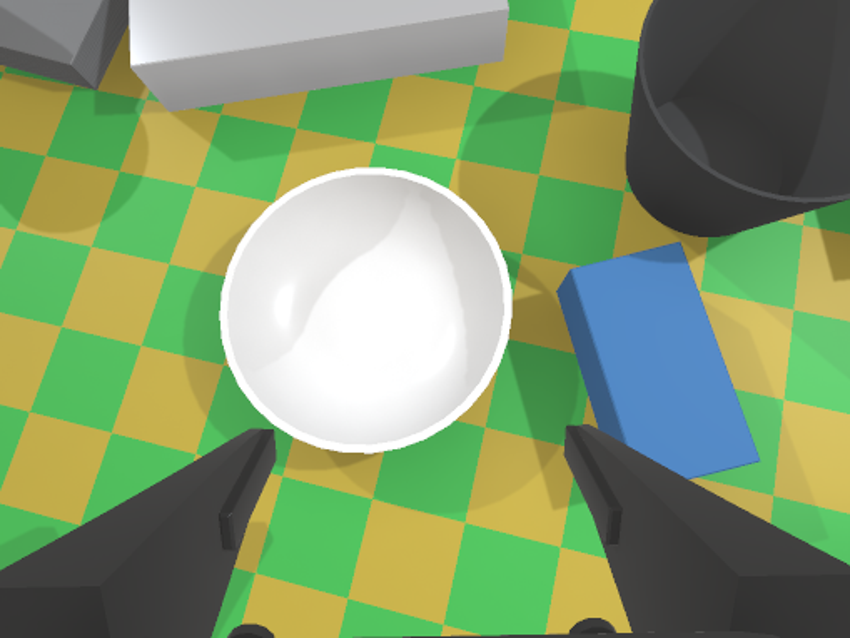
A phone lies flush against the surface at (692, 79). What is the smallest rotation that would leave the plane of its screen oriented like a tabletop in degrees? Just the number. 78
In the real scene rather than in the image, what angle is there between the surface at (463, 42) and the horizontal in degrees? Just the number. 90
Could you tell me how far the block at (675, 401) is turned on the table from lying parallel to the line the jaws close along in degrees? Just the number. 77
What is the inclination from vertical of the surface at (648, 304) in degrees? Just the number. 90
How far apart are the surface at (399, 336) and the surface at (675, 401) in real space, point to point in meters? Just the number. 0.11
